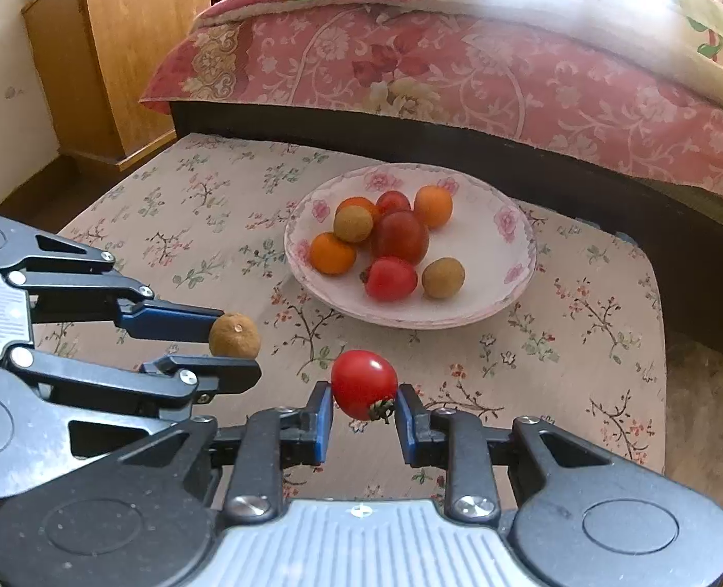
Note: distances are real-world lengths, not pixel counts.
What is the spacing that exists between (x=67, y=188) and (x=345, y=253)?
3.936 ft

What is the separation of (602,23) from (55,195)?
137.4 cm

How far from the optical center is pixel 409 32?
30.9 centimetres

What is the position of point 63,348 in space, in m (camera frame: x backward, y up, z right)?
(-0.239, -0.043, -0.240)

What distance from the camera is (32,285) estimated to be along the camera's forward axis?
0.102m

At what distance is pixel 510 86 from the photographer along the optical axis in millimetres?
295

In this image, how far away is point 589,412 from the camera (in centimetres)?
19.8

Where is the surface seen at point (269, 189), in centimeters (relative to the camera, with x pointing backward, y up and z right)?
(-37.0, 10.5, -9.2)

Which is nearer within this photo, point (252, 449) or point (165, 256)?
point (252, 449)

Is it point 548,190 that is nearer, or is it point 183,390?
point 183,390

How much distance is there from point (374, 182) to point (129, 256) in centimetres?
23.6

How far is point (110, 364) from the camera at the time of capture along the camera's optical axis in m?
0.233

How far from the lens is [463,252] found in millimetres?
289

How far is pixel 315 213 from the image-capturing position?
0.301 m

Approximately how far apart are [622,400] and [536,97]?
0.262 meters

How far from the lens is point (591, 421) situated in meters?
0.193

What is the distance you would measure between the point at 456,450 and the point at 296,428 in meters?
0.046

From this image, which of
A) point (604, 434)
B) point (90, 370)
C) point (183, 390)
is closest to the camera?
point (90, 370)

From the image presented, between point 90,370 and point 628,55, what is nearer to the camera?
point 90,370

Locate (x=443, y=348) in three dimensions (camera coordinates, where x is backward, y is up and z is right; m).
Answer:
(-0.240, -0.035, 0.053)

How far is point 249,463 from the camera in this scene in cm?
6.8

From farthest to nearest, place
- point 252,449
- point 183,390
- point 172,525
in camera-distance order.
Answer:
point 183,390
point 252,449
point 172,525

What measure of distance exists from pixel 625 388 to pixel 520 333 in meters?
0.085
